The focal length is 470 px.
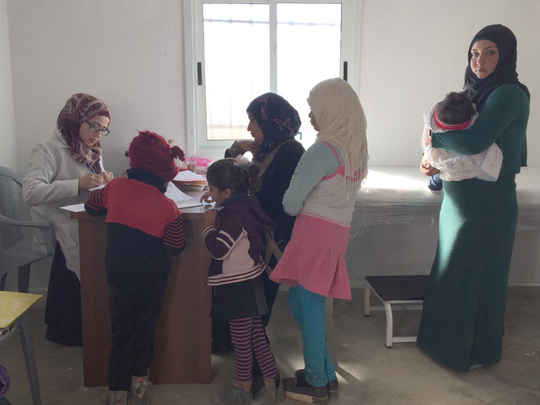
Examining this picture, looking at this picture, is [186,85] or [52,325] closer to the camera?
[52,325]

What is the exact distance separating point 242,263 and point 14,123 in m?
1.61

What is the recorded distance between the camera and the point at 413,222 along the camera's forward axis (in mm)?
2576

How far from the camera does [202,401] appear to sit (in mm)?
1828

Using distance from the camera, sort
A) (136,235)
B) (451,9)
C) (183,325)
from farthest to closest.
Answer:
(451,9) > (183,325) > (136,235)

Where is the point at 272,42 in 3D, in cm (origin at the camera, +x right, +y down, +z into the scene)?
(2, -95, 278)

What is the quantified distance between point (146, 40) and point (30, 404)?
6.18 ft

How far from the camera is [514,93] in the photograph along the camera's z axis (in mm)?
1643

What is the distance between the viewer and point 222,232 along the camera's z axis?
1647 mm

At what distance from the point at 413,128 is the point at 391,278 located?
94 centimetres

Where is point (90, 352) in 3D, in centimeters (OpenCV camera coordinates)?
(-70, 59, 185)

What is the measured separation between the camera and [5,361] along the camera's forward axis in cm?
204

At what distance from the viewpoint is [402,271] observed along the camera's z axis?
299 cm

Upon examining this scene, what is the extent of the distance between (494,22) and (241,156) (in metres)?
1.37

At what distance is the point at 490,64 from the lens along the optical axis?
171cm

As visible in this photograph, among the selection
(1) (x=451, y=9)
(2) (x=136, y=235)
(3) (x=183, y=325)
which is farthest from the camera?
(1) (x=451, y=9)

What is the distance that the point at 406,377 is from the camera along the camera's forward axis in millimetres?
2008

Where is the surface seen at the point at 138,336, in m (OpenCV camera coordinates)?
(-0.47, 0.48, 1.69)

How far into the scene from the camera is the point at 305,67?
111 inches

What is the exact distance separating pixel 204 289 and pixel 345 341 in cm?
87

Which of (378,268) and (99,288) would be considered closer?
(99,288)

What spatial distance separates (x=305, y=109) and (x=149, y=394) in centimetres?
179

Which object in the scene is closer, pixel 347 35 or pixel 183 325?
pixel 183 325
